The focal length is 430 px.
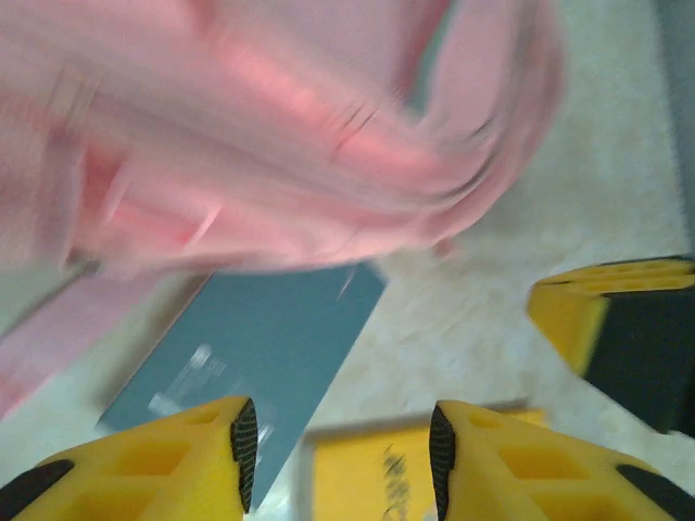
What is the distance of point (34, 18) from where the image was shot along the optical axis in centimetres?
11.1

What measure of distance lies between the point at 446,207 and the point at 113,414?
181 mm

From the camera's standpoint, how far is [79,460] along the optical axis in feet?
0.212

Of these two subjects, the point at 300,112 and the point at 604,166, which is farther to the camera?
the point at 604,166

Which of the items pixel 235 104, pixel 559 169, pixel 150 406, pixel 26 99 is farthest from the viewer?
pixel 559 169

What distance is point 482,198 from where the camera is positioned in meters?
0.210

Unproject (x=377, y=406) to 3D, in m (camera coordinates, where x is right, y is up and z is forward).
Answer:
(0.024, -0.092, 0.276)

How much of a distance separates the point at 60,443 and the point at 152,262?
0.305 ft

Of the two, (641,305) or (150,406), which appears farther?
(150,406)

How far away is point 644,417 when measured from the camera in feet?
0.535

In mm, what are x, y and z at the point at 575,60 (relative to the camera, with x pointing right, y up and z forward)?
(249, 216, 448)

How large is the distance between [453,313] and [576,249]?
0.180 m

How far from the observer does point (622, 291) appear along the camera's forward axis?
6.51 inches

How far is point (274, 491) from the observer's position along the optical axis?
0.234 metres

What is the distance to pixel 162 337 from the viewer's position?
0.667 ft

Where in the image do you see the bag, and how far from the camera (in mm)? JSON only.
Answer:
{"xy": [272, 130], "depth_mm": 160}

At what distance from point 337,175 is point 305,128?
25mm

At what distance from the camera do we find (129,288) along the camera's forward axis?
20.6cm
